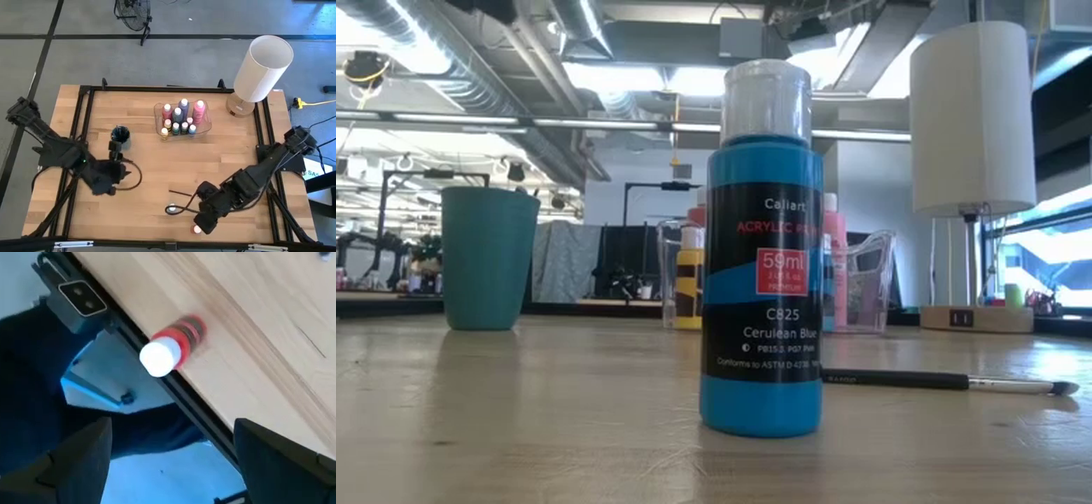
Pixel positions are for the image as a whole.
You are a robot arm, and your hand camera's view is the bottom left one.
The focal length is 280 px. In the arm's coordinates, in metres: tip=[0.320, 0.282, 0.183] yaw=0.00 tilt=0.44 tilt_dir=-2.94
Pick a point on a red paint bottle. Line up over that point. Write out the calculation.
Red paint bottle: pixel (169, 346)
Spot straight below the gripper: (245, 324)
Offset right in the picture ≈ -0.041 m
Offset up in the picture ≈ 0.000 m
Picture right, in the arm's axes = (cos(yaw), sin(yaw)) = (cos(0.00), sin(0.00)) = (1.000, 0.000)
Picture up, in the arm's axes = (-sin(yaw), cos(yaw)) = (0.000, 1.000)
Move = offset right * picture right + offset up * picture up = -0.041 * (1.000, 0.000) + 0.000 * (0.000, 1.000) = (-0.041, 0.000) m
New position = tip + move = (0.320, 0.282) + (-0.041, 0.000) = (0.279, 0.282) m
Length of the move = sqrt((-0.041)^2 + 0.000^2) = 0.041 m
Lined up already (within 0.02 m)? 0.041 >= 0.02, so no
